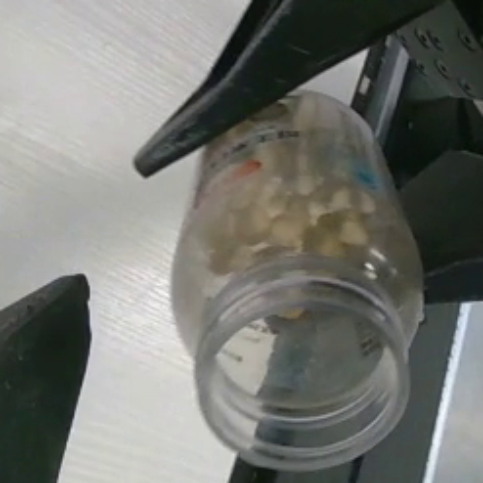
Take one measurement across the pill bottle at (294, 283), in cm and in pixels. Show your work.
Real size ≈ 4.9 cm
Opposite edges: (177, 317), (416, 250)
Size in pixels = √((416 - 177)² + (317 - 250)²) = 248 px
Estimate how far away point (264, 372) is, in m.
0.130
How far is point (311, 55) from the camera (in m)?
0.160
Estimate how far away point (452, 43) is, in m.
0.186
